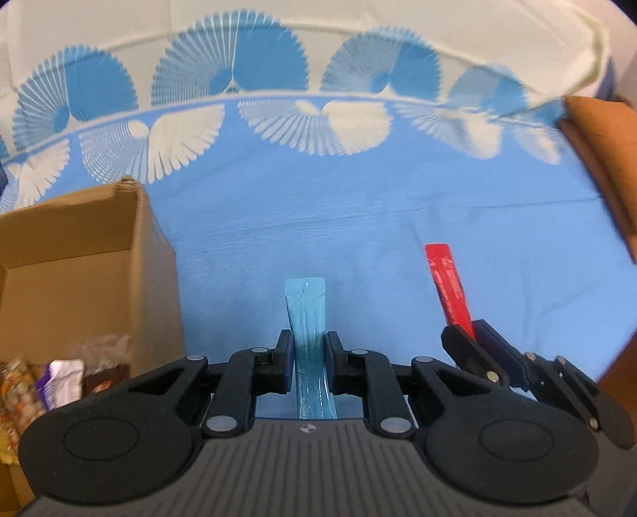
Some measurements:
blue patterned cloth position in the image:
(x=358, y=223)
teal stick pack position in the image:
(x=305, y=314)
